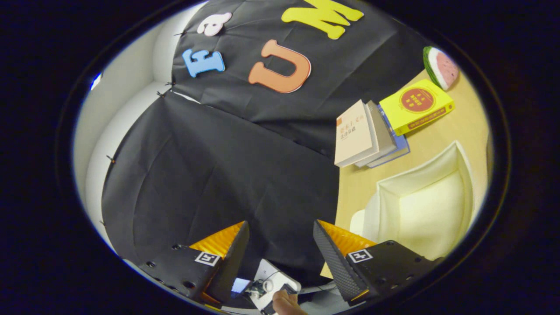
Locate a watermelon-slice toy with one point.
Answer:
[441,68]

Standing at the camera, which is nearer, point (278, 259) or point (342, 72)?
point (342, 72)

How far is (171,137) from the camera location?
2.560ft

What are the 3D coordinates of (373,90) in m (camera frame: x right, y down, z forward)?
(0.473, -0.417, 0.540)

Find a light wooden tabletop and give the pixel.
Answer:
(437, 135)

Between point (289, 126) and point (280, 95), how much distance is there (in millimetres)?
258

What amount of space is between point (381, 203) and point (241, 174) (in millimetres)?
811

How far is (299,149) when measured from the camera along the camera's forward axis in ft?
3.34

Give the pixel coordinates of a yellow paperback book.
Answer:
(415,105)

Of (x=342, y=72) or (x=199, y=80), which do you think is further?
(x=199, y=80)

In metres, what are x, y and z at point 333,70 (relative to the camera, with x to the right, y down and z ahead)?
(0.247, -0.513, 0.537)

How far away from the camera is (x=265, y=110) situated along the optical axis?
0.88m

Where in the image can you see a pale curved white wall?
(118,109)

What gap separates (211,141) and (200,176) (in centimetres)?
28.6

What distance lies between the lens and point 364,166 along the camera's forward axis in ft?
1.62

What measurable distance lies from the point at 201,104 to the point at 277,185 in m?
0.96

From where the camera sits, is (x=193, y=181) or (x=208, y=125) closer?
(x=193, y=181)

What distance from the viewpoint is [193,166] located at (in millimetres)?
789

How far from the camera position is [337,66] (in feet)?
1.67

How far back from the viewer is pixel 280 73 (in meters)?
0.64

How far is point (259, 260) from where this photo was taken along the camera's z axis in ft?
2.29
